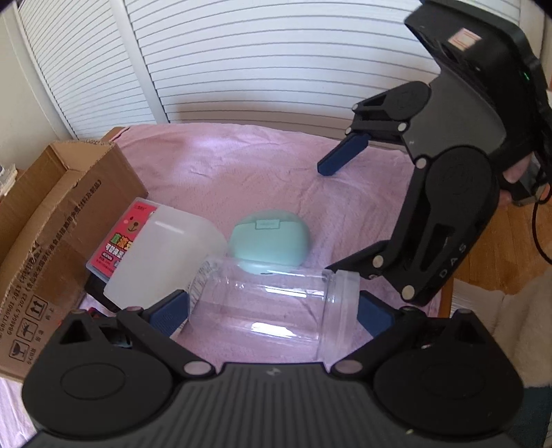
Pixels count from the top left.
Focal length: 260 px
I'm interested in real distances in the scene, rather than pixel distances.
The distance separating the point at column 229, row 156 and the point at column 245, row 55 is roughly 278 millimeters.
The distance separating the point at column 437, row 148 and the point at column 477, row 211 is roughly 49 millimeters.
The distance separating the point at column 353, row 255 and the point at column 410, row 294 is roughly 47 millimeters.
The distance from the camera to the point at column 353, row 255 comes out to 149 millimeters.
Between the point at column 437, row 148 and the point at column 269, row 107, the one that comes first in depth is the point at column 437, row 148.
